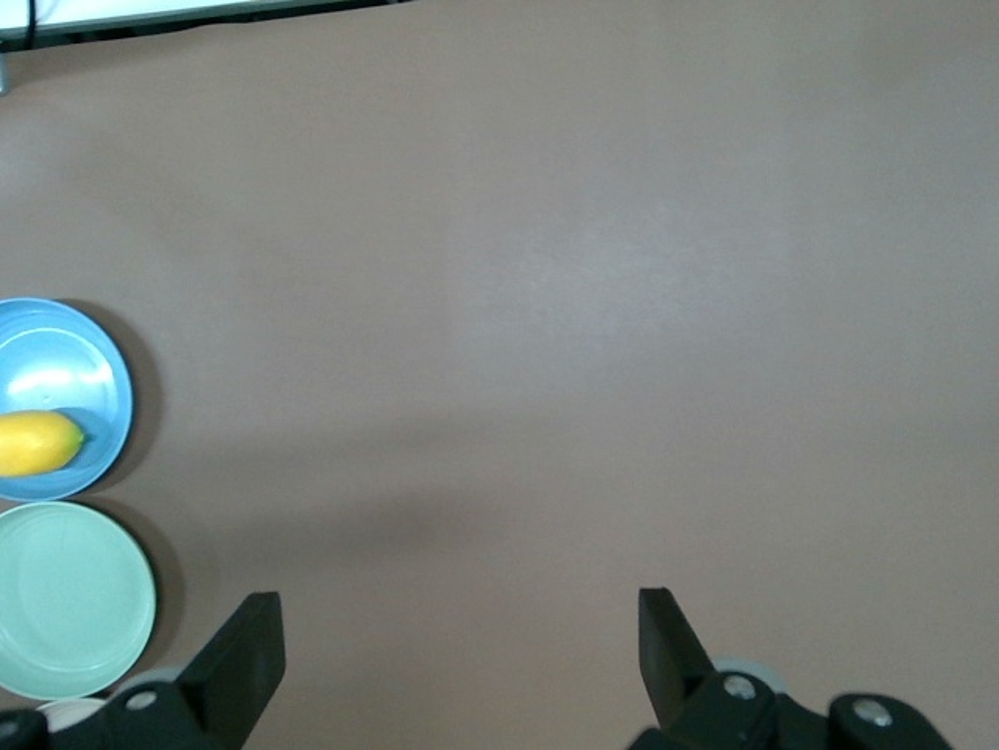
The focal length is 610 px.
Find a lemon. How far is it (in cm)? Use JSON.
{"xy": [35, 442], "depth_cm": 54.7}
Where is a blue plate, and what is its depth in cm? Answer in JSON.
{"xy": [60, 353], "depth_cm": 59.5}
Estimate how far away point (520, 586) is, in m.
0.61
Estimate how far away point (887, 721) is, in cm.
9.2
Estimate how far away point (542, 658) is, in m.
0.61
